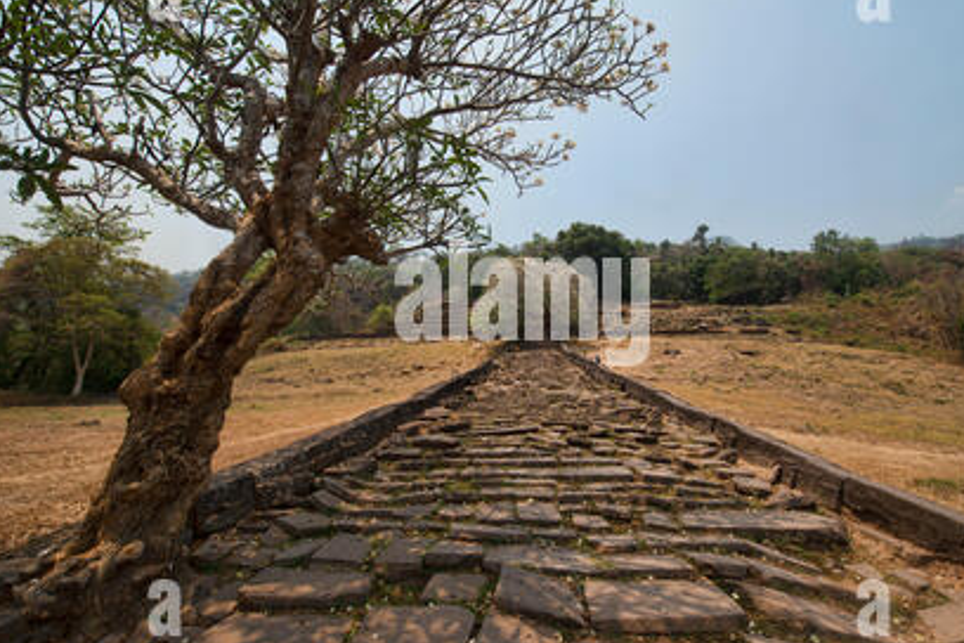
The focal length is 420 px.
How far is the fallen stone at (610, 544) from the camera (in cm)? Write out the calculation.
Edges: (591, 544), (638, 542)
Real size ≈ 31.8 cm
Apparent size = √((638 − 591)² + (544 − 542)²) = 47 px
Depth = focal length × real size ÷ apparent size = 420 × 31.8 ÷ 47 = 284.2 cm
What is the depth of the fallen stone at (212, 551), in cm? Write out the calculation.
Edges: (191, 560), (240, 542)
Real size ≈ 32.9 cm
Apparent size = √((240 − 191)² + (560 − 542)²) = 52 px
Depth = focal length × real size ÷ apparent size = 420 × 32.9 ÷ 52 = 265.7 cm
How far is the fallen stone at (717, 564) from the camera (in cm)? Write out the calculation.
Edges: (689, 560), (749, 570)
Real size ≈ 37.3 cm
Apparent size = √((749 − 689)² + (570 − 560)²) = 61 px
Depth = focal length × real size ÷ apparent size = 420 × 37.3 ÷ 61 = 256.8 cm
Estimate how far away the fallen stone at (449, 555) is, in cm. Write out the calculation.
Edges: (424, 555), (483, 555)
Real size ≈ 36.0 cm
Apparent size = 483 − 424 = 59 px
Depth = focal length × real size ÷ apparent size = 420 × 36.0 ÷ 59 = 256.3 cm
